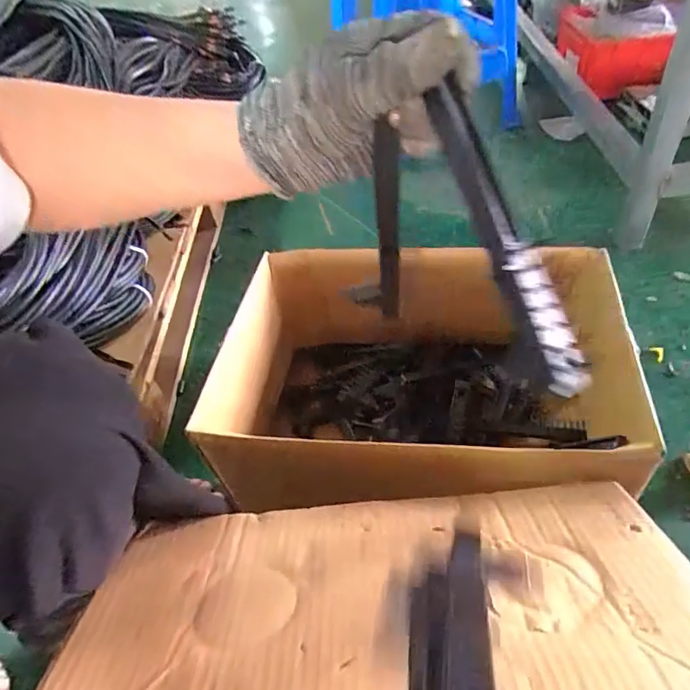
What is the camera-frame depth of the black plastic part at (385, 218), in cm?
33.1
